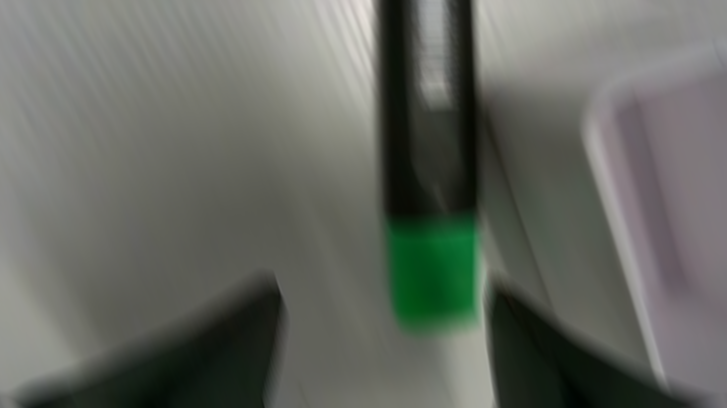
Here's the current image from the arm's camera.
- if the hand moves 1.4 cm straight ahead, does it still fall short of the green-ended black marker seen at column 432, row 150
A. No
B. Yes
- B
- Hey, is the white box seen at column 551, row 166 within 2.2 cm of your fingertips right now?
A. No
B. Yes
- A
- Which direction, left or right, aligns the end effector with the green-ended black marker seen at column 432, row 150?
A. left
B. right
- B
